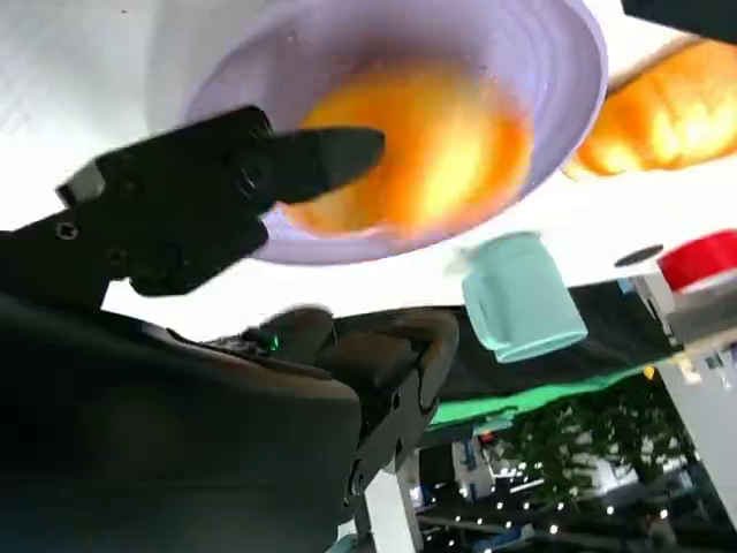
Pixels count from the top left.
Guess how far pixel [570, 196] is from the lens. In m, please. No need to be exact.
0.34 meters

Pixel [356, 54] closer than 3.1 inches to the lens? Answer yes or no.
no

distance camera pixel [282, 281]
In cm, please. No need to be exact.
37 centimeters

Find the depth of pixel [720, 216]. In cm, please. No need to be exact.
47 centimeters

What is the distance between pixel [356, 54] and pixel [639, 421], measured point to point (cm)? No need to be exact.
412 centimeters

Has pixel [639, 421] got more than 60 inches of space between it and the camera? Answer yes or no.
yes

